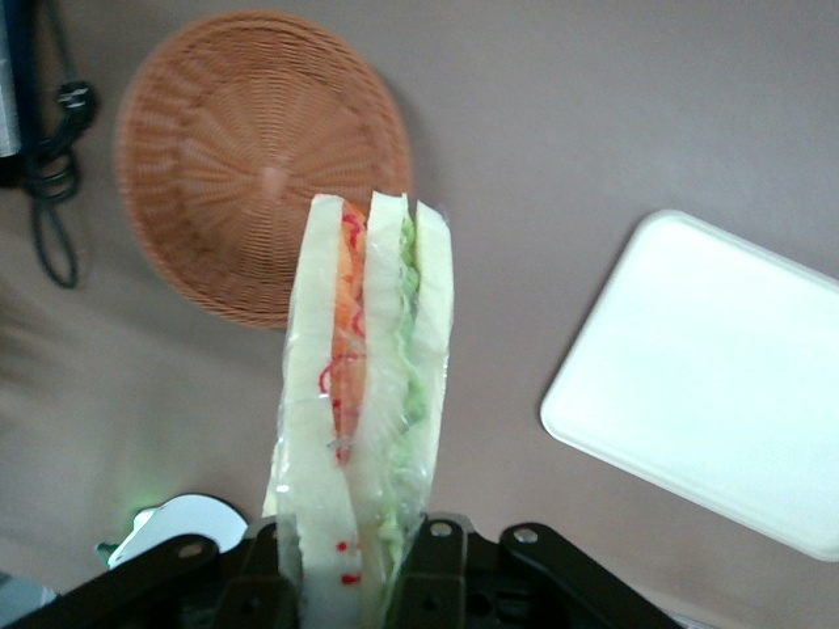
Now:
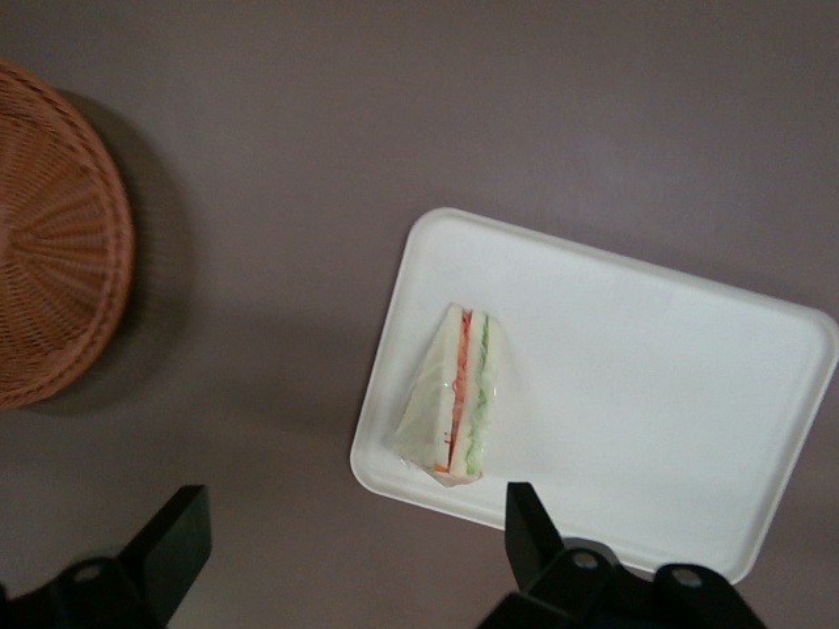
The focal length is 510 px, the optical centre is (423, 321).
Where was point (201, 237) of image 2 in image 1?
[449, 203]
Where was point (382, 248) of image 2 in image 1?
[608, 236]
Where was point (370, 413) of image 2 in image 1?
[566, 373]
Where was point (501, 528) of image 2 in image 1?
[654, 482]
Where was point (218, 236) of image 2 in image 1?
[464, 204]
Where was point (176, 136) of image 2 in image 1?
[444, 110]
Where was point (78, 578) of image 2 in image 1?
on the gripper
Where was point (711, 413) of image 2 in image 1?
out of view
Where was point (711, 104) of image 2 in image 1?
out of view
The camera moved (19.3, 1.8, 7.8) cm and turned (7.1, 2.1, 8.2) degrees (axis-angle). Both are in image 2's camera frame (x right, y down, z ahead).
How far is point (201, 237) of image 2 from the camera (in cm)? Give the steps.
In image 1: (449, 203)
Lens distortion: small
Without the rotation = (449, 203) rotated by (-7.1, -2.1, -8.2) degrees = (418, 267)
Parallax in x = 418 − 201 = 217 px
Pixels from centre = 418 − 423 = -5 px
Depth = (focal length × move right − pixels from centre × move ahead) / parallax = (510 × 19.3 − (-5) × 7.8) / 217 = (9843 − (-39)) / 217 = 9882 / 217 = 45.5 cm
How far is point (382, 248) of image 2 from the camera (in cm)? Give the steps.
In image 1: (608, 236)
Lens distortion: small
Without the rotation = (608, 236) rotated by (-7.1, -2.1, -8.2) degrees = (575, 277)
Parallax in x = 575 − 382 = 193 px
Pixels from centre = 575 − 423 = 152 px
Depth = (focal length × move right − pixels from centre × move ahead) / parallax = (510 × 19.3 − 152 × 7.8) / 193 = (9843 − 1185.6) / 193 = 8657.4 / 193 = 44.9 cm
